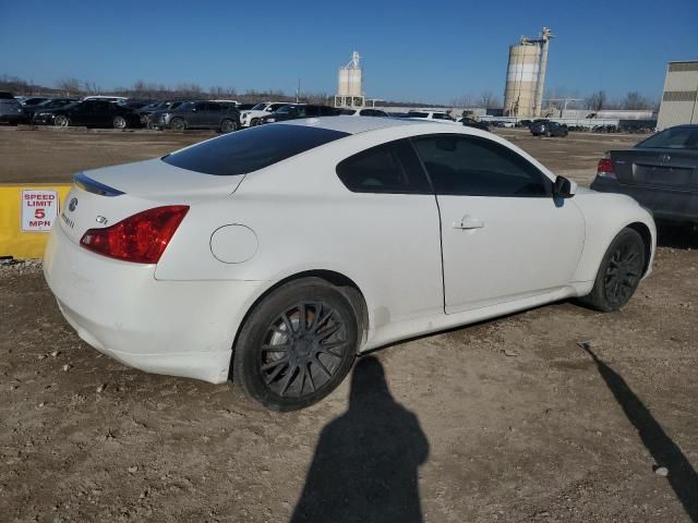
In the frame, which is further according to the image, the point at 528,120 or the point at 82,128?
the point at 528,120

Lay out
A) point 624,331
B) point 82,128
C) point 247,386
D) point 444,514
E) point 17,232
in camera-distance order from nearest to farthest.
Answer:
point 444,514
point 247,386
point 624,331
point 17,232
point 82,128

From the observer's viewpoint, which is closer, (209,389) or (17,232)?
(209,389)

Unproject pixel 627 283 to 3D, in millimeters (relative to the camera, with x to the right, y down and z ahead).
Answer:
(2364, 190, 4918)

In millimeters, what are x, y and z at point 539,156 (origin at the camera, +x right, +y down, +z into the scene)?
(7824, -4327, 23828)

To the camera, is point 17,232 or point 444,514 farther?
point 17,232

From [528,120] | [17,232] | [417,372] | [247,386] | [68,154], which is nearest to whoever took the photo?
[247,386]

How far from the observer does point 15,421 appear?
298 cm

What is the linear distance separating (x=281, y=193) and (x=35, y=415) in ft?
5.72

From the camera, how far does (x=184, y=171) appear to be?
3330 millimetres

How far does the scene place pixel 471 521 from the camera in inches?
95.7

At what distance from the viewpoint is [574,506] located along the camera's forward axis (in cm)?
255

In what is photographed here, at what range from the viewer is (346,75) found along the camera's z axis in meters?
70.9

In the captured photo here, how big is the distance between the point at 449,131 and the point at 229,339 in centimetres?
193

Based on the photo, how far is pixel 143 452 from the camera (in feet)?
9.14

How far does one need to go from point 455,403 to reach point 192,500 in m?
1.58

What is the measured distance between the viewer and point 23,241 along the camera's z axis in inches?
217

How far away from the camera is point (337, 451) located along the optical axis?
9.45ft

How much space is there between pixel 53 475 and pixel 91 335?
0.67 metres

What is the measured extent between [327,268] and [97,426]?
1433 mm

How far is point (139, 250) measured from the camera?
8.76 feet

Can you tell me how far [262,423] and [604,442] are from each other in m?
1.81

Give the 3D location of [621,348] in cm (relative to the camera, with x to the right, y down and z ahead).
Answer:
(200, 64, 427)
